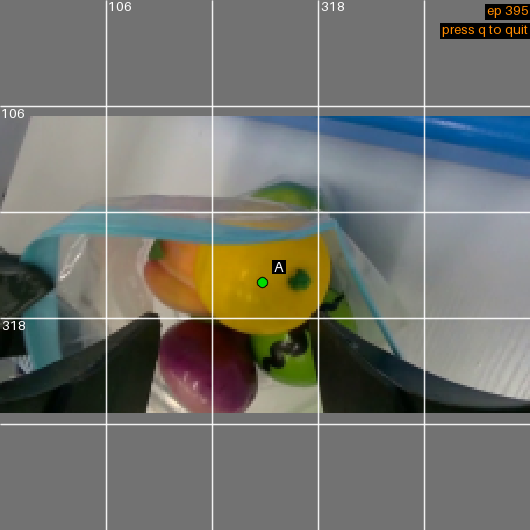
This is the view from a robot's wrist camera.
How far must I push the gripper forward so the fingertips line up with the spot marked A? It's 3.2 cm.
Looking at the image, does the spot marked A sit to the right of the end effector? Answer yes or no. yes
